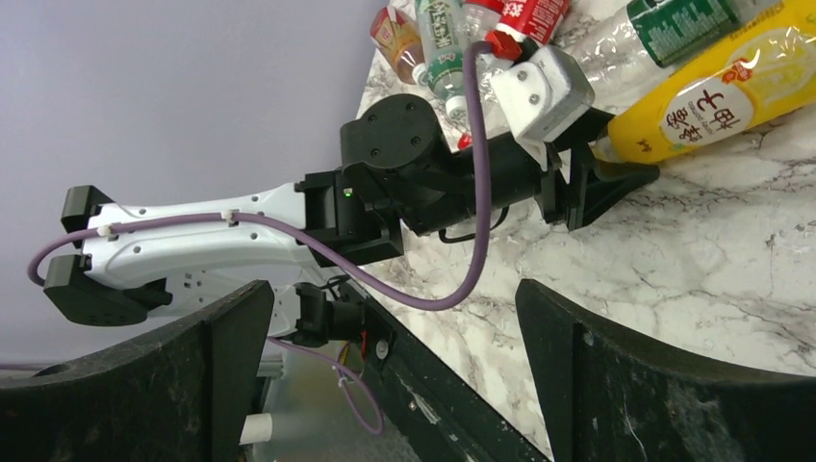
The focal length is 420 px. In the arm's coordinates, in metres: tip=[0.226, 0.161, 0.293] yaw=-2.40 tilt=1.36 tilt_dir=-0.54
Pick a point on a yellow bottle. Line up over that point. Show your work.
Yellow bottle: pixel (746, 82)
Spot straight below the gripper: (702, 330)
Error right in the picture ≈ 0.079 m
Error up in the picture ≈ 0.141 m
Picture right, in the arm's axes = (cos(yaw), sin(yaw)) = (cos(-2.40), sin(-2.40)) = (-0.737, -0.675)
Picture up, in the arm's axes = (-sin(yaw), cos(yaw)) = (0.675, -0.737)
Move = error right · picture right + error up · picture up = 0.079 · (-0.737, -0.675) + 0.141 · (0.675, -0.737) = (0.037, -0.157) m
New position = tip + move = (0.226, 0.161) + (0.037, -0.157) = (0.263, 0.004) m
Length of the move = √(0.037² + (-0.157)²) = 0.161 m
Lined up to begin with (within 0.02 m)? 0.161 ≥ 0.02, so no
